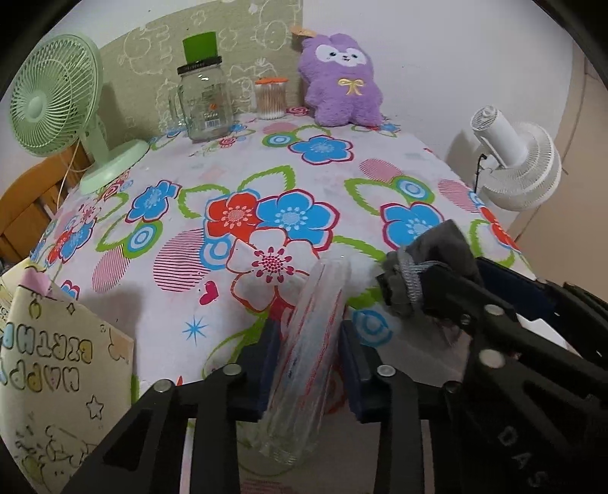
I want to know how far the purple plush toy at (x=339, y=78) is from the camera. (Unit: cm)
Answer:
The picture puts the purple plush toy at (x=339, y=78) at a depth of 28.1 cm.
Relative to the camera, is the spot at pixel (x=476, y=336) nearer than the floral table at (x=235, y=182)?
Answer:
Yes
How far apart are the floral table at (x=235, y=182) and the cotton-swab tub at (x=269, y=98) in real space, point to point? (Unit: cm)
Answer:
From the floral table at (x=235, y=182) to the cotton-swab tub at (x=269, y=98) it is 23.0 cm.
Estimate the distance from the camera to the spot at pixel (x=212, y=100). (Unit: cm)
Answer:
The camera sees the spot at pixel (x=212, y=100) at a depth of 26.7 cm.
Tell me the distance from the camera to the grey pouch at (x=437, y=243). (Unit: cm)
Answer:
As far as I can tell, the grey pouch at (x=437, y=243) is 10.1 cm from the camera.
